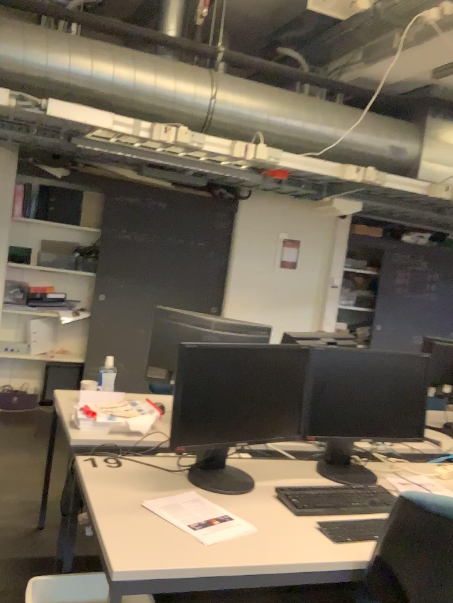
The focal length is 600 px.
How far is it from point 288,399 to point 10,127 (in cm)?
239

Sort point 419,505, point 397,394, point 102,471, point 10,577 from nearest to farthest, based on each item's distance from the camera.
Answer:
1. point 419,505
2. point 102,471
3. point 397,394
4. point 10,577

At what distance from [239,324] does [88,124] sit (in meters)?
1.41

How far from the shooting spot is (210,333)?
2546 mm

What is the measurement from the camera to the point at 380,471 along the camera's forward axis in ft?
8.22

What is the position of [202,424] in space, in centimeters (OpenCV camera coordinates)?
(-8, 41, 201)

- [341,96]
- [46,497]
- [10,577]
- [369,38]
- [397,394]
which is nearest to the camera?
[397,394]

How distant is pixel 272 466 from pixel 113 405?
31.8 inches

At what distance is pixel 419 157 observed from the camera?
4.10 metres

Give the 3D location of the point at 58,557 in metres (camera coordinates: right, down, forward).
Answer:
(-0.66, 1.00, 2.32)

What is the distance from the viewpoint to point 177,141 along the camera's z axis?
3.37m

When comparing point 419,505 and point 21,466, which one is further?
point 21,466

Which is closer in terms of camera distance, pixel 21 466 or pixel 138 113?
pixel 138 113

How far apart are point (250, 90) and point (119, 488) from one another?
8.67 ft

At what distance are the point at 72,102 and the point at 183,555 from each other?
8.17ft

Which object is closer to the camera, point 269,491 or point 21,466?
point 269,491

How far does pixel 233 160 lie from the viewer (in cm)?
375

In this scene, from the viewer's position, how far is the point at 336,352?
7.55 ft

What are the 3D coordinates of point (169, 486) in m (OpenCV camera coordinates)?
(-0.19, 0.62, 2.00)

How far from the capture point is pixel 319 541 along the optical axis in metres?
1.76

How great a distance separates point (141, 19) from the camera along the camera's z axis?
14.0 feet

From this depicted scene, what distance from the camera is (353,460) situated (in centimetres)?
256

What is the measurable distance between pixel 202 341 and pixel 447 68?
2.51 m
